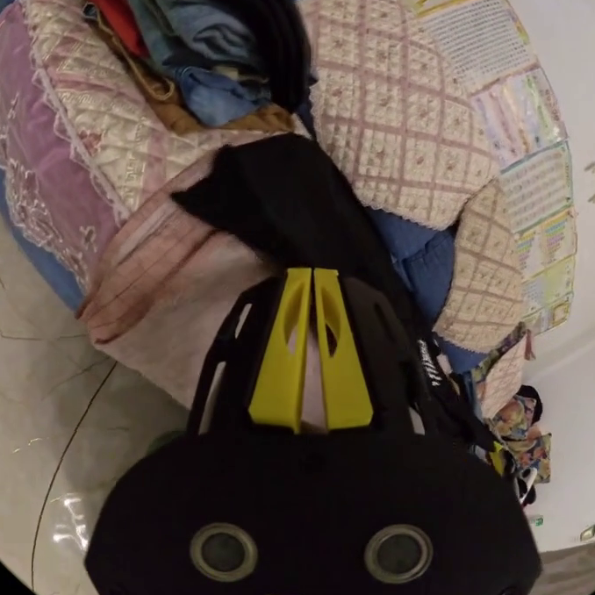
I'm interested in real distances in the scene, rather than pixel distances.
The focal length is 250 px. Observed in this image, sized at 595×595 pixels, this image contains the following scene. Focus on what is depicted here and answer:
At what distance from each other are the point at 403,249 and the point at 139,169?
1145 millimetres

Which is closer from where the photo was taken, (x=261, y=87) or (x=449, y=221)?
(x=261, y=87)

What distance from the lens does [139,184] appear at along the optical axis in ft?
0.826

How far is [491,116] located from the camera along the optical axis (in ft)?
3.290

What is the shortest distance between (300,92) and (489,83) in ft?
5.221

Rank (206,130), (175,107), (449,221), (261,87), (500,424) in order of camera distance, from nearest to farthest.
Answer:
(175,107), (206,130), (261,87), (449,221), (500,424)

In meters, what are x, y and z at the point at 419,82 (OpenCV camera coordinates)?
(0.495, -0.872, 0.683)

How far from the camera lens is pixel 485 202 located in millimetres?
1037

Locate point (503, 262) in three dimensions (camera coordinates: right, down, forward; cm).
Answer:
(127.4, -18.2, 119.4)

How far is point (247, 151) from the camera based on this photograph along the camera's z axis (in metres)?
0.402

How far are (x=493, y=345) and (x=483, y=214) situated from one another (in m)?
1.150

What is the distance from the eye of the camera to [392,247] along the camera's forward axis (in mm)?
1118

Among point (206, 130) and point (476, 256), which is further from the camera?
point (476, 256)

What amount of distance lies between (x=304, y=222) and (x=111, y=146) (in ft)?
1.221

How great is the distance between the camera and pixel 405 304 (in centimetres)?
98.5

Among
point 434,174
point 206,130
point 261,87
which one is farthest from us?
point 434,174

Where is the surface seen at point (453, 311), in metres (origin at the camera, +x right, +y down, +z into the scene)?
(0.929, 0.106, 1.305)

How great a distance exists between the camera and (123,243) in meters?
0.247

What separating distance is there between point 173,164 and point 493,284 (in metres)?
1.724

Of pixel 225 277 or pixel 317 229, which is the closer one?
pixel 225 277

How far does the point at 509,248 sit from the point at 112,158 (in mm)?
1806

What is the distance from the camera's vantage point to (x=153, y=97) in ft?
0.807

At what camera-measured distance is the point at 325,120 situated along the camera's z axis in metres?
0.757
